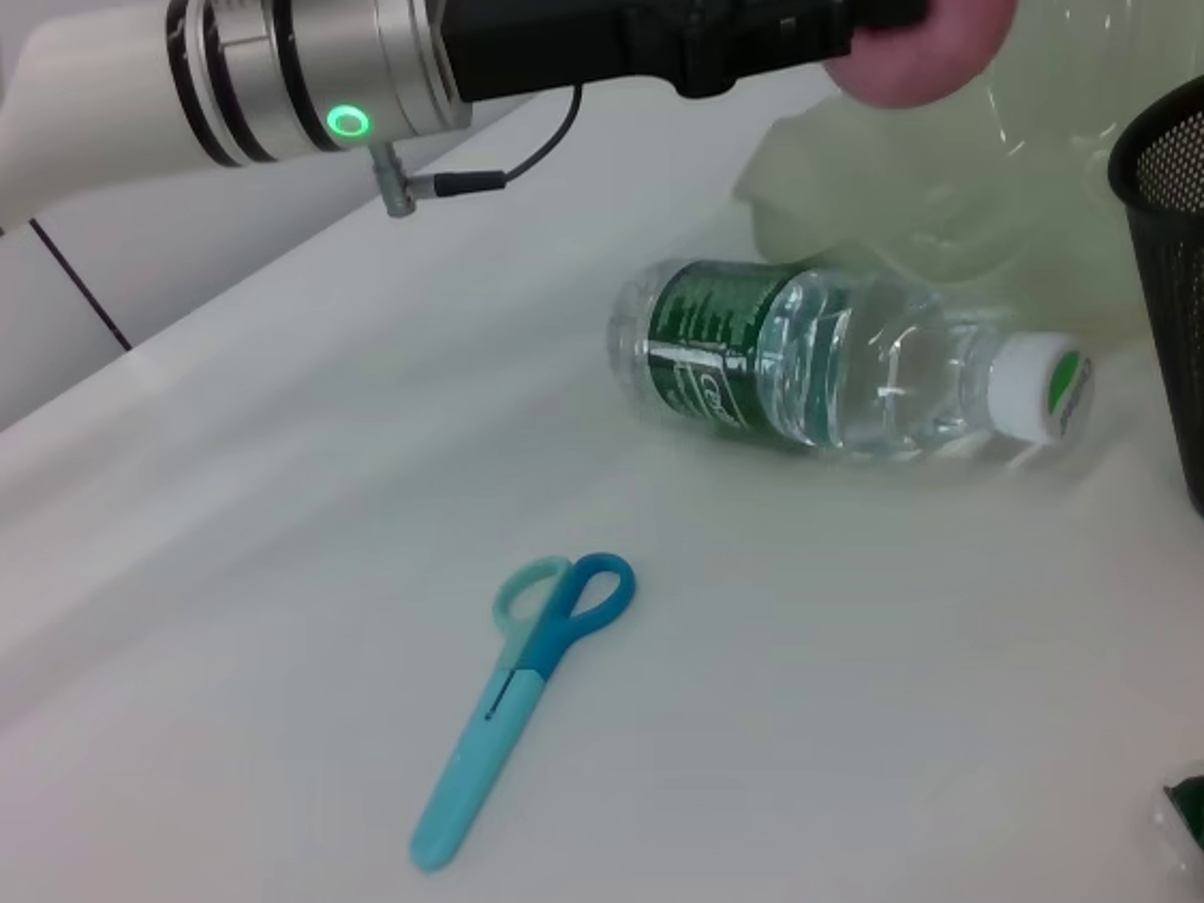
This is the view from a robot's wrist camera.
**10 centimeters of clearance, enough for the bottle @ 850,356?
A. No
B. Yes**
B

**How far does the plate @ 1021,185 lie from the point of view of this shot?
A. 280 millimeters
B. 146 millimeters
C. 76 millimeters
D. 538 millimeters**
D

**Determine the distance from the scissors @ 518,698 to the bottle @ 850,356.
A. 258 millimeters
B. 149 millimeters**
B

